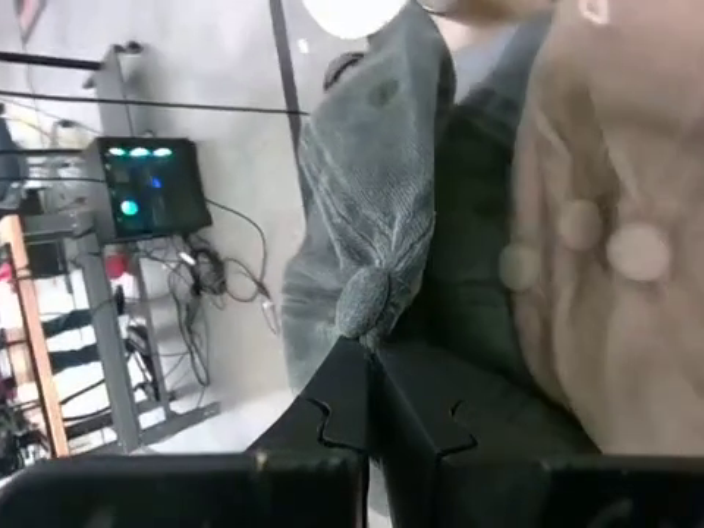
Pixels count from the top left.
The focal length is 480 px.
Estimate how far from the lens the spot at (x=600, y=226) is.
I'd estimate 0.13 m.
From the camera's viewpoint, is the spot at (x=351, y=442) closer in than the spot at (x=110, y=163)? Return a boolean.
true
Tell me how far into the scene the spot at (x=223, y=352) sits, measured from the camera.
About 2.48 m from the camera.
